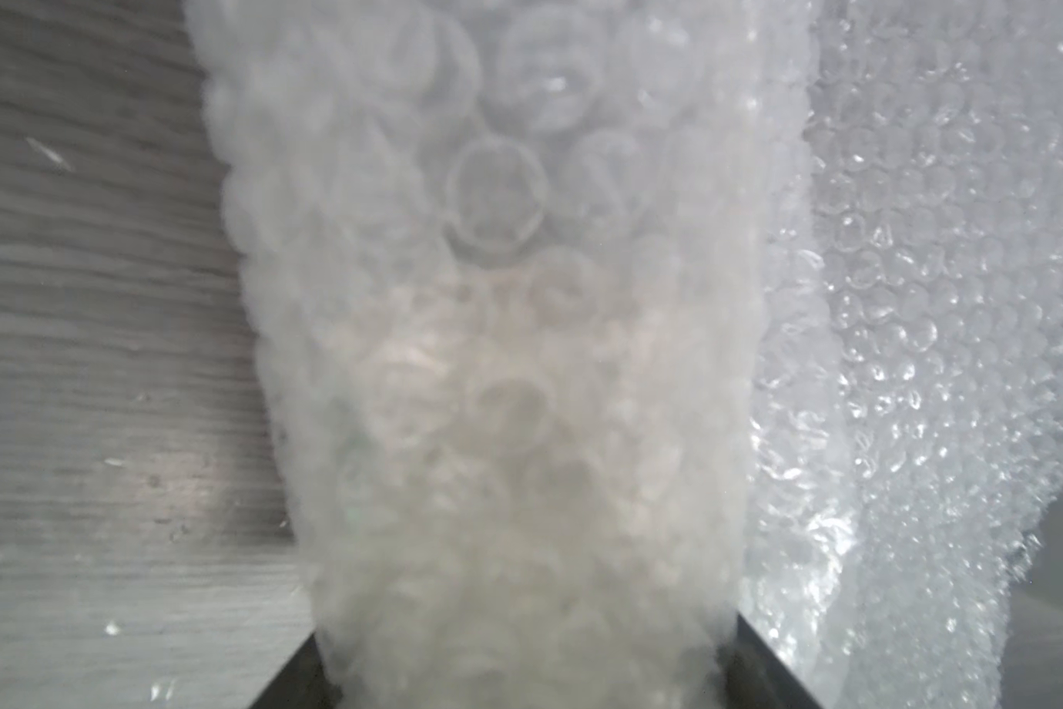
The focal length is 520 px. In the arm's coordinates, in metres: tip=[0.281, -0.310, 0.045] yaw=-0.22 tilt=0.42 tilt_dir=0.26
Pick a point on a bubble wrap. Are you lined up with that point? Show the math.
Bubble wrap: at (1004, 18)
Going straight down, the gripper lands at: (468, 540)
Gap right in the image ≈ 0.117 m
Gap up in the image ≈ 0.107 m
Image right, in the arm's axes = (cos(yaw), sin(yaw)) = (cos(-0.22), sin(-0.22)) = (0.976, -0.218)
Image up, in the arm's axes = (-sin(yaw), cos(yaw)) = (0.218, 0.976)
Move = gap right × image right + gap up × image up = 0.117 × (0.976, -0.218) + 0.107 × (0.218, 0.976) = (0.138, 0.079) m
Target = tip + move = (0.281, -0.310) + (0.138, 0.079) = (0.419, -0.231) m
Length of the move = √(0.138² + 0.079²) = 0.159 m
Lined up (within 0.02 m)? 0.159 ≥ 0.02, so no
